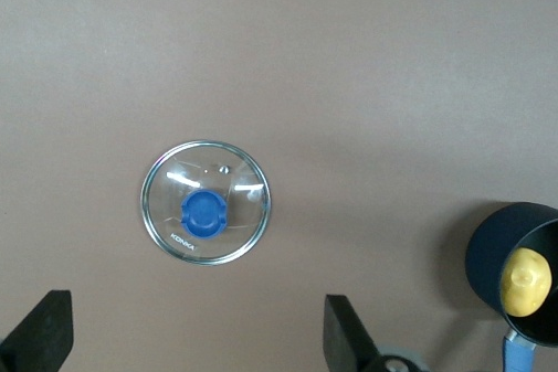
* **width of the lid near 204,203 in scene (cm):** 17.4
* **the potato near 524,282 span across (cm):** 6.4
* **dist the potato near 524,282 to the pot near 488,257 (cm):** 4.6
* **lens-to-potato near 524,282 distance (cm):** 52.6
